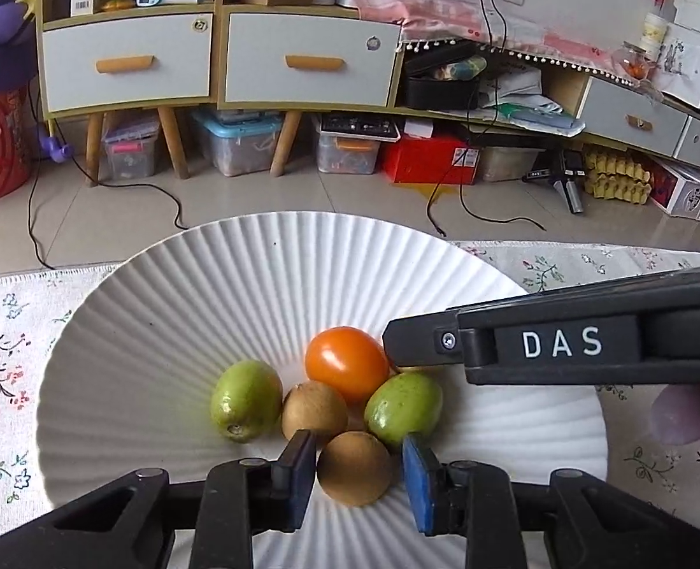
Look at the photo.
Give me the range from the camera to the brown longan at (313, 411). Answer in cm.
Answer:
16.2 centimetres.
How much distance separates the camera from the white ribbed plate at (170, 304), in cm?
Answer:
19.4 centimetres.
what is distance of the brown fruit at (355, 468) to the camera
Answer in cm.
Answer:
14.6 centimetres.
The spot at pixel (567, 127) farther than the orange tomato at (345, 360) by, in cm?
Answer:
91.3 centimetres.
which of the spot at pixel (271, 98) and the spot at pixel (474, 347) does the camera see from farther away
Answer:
The spot at pixel (271, 98).
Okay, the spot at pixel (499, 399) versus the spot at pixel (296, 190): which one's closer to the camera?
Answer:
The spot at pixel (499, 399).
